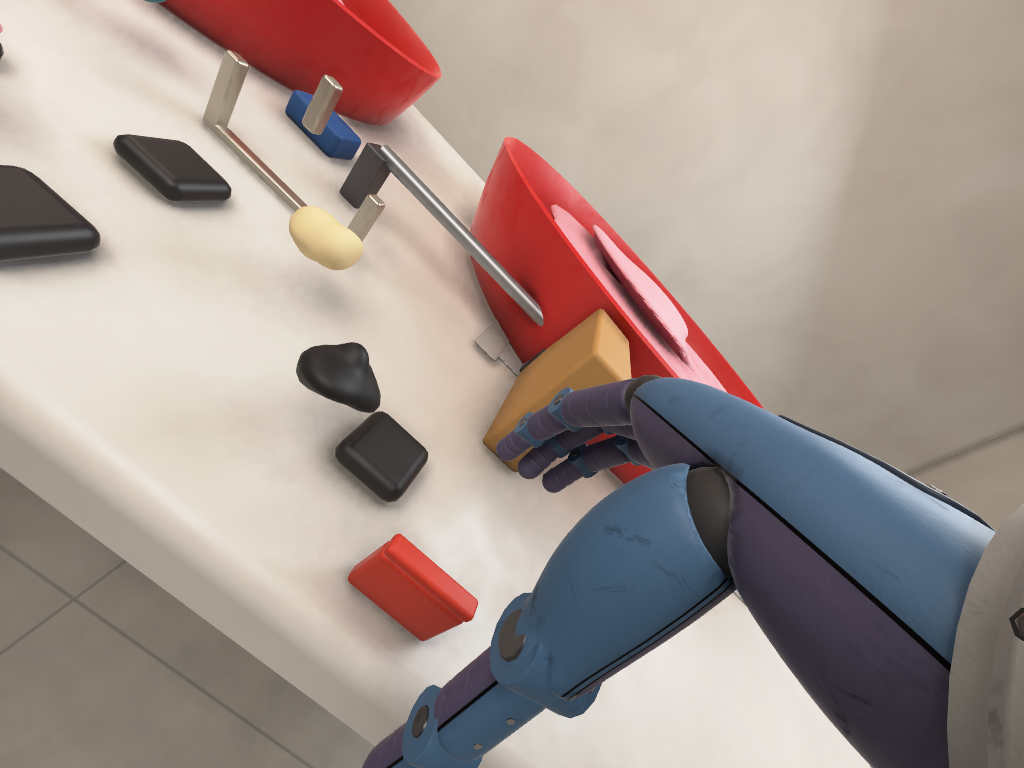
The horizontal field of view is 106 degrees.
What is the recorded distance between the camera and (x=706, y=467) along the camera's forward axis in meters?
0.09

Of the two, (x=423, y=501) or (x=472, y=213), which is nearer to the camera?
(x=423, y=501)

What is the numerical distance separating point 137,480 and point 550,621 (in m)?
0.17

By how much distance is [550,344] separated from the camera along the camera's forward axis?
0.40m

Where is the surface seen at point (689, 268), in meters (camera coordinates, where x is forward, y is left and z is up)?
(1.824, -0.837, 0.544)

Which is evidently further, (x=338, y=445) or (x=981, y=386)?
(x=981, y=386)

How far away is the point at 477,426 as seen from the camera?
321mm

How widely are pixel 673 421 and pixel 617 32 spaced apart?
2.03 m

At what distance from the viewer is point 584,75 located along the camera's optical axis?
1.61 metres

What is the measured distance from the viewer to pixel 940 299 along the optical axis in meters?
1.64

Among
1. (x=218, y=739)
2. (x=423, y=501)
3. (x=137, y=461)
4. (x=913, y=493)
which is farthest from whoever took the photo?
(x=218, y=739)

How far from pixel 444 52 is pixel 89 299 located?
2.08 meters

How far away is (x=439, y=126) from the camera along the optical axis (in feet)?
5.98

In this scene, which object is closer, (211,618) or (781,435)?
(781,435)

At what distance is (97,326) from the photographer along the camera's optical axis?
0.17 metres

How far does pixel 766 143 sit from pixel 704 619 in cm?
188.0

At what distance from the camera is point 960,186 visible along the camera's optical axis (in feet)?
4.86

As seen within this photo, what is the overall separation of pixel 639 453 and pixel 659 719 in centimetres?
22.0

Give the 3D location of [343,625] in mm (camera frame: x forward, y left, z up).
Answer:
(170, 74, -106)

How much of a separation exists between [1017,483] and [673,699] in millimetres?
2443

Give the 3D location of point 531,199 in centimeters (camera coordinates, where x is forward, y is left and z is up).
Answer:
(39.9, -2.0, 19.0)

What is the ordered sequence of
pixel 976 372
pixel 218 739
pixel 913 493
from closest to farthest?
pixel 913 493 < pixel 218 739 < pixel 976 372

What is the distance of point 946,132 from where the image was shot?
1.43 meters
